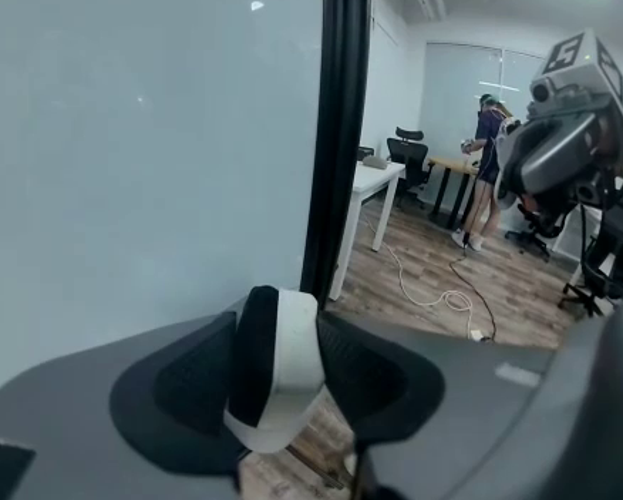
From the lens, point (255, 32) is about 5.6 centimetres away.
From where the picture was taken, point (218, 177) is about 7.6 centimetres away.
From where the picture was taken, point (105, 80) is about 2.9 centimetres away.
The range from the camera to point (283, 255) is 14.3 centimetres.
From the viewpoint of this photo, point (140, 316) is 7.2 centimetres away.
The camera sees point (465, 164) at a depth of 244.9 centimetres.
